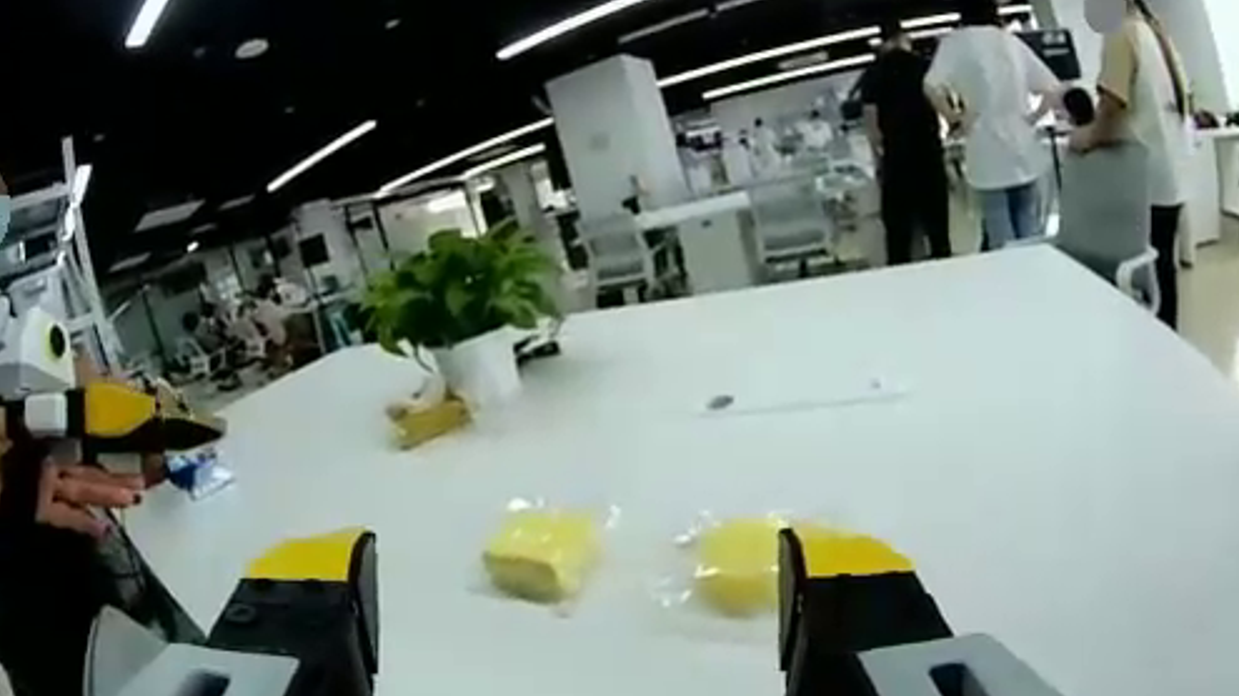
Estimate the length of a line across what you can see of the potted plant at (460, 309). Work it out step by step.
Physical size ≈ 27.7 cm
Edge pixels: (430, 357), (514, 229)
Size in pixels = √((514 - 430)² + (357 - 229)²) = 153 px
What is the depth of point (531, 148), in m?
5.686
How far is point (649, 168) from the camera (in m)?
5.425
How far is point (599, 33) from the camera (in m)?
5.053
